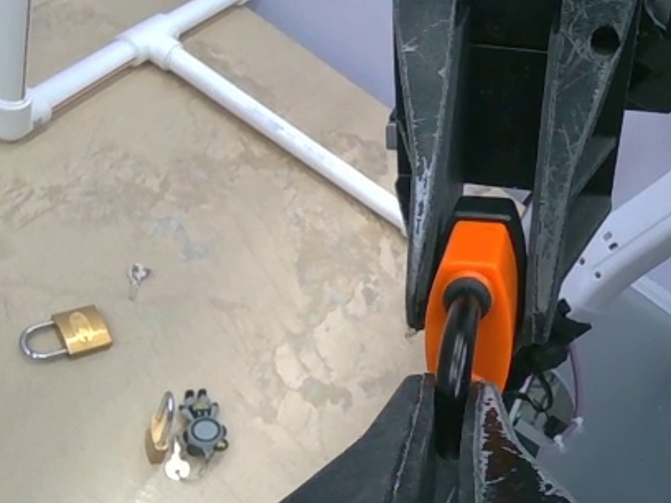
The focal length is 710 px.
The point at <576, 109> appears at a camera distance of 18 centimetres.
The estimated depth of the point at <330, 60> from the camera is 95 centimetres.
From the look of it, the point at <347, 198> is 79 centimetres from the camera.
